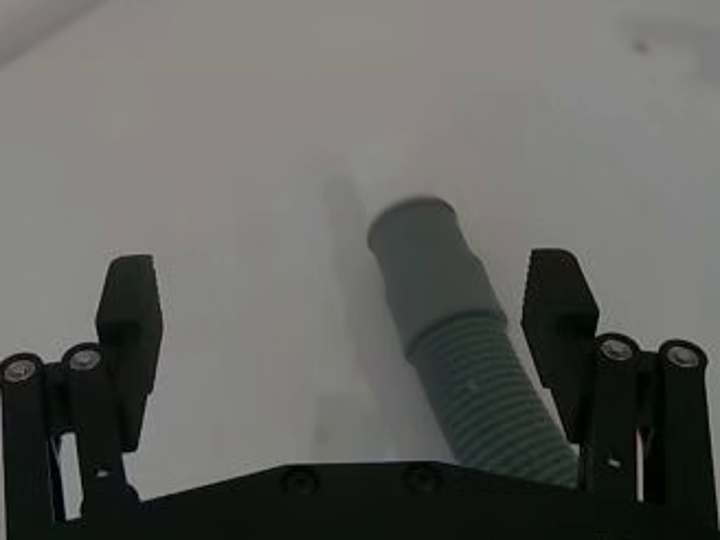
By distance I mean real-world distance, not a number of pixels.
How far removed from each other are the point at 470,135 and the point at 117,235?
4.67 inches

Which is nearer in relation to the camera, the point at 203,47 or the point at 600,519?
the point at 600,519

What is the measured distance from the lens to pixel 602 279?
0.245 m

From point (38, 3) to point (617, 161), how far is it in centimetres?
24.9

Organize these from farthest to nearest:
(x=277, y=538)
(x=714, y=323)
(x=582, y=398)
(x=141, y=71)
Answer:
1. (x=141, y=71)
2. (x=714, y=323)
3. (x=582, y=398)
4. (x=277, y=538)

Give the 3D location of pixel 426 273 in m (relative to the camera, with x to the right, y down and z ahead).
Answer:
(0.016, 0.000, 0.210)

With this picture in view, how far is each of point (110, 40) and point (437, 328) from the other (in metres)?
0.204

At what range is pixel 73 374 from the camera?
0.142 m

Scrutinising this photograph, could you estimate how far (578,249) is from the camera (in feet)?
0.826

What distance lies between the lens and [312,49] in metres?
0.317

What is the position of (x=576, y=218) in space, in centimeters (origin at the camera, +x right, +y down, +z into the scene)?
(6.3, -1.6, 25.7)

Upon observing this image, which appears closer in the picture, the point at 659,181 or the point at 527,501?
the point at 527,501

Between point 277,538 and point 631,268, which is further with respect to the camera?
point 631,268

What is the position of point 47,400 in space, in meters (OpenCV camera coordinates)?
(-0.051, 0.021, 0.140)

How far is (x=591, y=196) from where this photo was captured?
260mm

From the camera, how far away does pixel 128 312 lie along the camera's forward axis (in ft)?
0.488

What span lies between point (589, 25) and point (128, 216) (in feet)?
0.559

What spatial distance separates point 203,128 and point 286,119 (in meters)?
0.030

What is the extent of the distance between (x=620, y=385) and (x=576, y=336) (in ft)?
0.057

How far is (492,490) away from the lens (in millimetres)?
104

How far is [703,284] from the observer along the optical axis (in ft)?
0.784

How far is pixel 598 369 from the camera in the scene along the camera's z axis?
143 mm

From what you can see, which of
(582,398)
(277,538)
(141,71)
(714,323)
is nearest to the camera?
(277,538)
